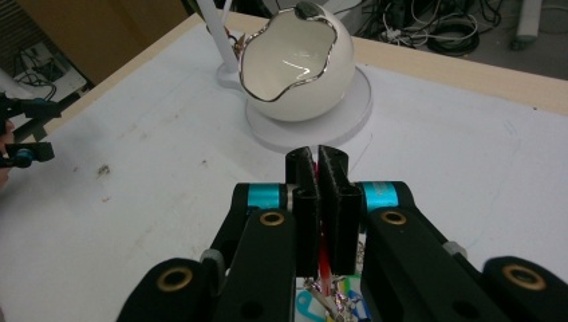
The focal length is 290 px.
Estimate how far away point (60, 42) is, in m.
1.525
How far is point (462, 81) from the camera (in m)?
0.377
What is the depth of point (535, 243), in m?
0.237
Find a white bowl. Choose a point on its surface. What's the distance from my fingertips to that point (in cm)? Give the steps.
Where the fingertips would meet: pixel (307, 177), depth ≈ 11.2 cm
White bowl: pixel (296, 62), depth ≈ 37.5 cm
Forward = object depth - fingertip depth = 37.5 - 11.2 = 26.3 cm
Right of the fingertips ≈ 0.8 cm
Down from the fingertips ≈ -13.3 cm
Total distance = √(forward² + right² + down²) = √(26.3² + 0.8² + (-13.3)²) = 29.5 cm
